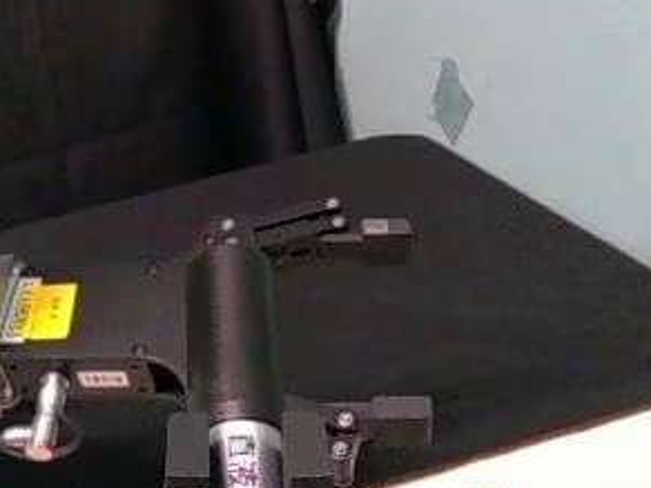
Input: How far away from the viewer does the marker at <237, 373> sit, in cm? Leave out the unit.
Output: 15.9
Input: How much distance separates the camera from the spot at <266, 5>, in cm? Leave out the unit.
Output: 94.3
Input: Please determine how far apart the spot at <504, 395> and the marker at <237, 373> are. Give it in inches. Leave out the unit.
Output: 12.9
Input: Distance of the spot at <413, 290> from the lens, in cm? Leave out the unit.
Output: 56.8
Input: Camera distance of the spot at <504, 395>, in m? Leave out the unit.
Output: 0.466
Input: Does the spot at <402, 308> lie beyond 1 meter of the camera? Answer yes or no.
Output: no
